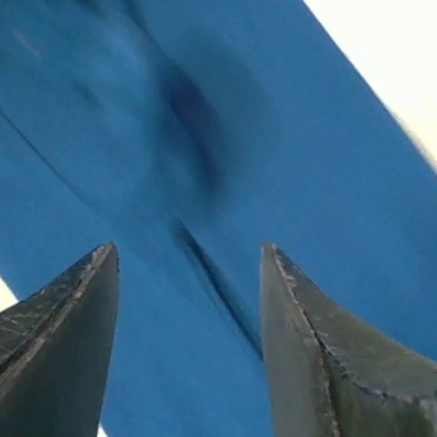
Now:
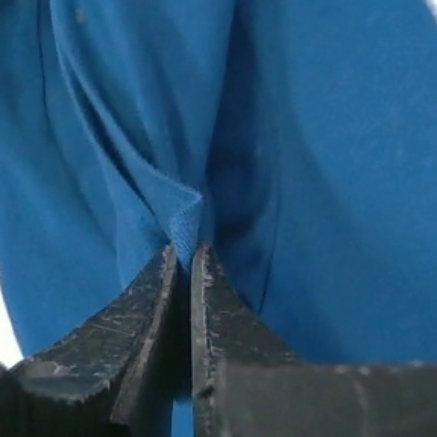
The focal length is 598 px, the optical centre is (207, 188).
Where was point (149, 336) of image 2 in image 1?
on the gripper
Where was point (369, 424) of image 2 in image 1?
on the gripper
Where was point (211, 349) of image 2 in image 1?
on the gripper
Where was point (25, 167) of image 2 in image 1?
out of view
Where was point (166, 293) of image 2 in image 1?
on the gripper
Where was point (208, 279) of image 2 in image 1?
on the gripper
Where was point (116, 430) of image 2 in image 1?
on the gripper
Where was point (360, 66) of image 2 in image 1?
out of view
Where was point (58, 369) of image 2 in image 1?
on the gripper
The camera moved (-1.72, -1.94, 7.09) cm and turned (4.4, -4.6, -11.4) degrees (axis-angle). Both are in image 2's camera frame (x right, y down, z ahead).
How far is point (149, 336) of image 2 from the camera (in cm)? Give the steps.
In image 1: it moves with the camera, so can't triangulate
Depth ≈ 9.1 cm
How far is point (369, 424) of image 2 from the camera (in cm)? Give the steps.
In image 1: it moves with the camera, so can't triangulate
Depth ≈ 3.2 cm
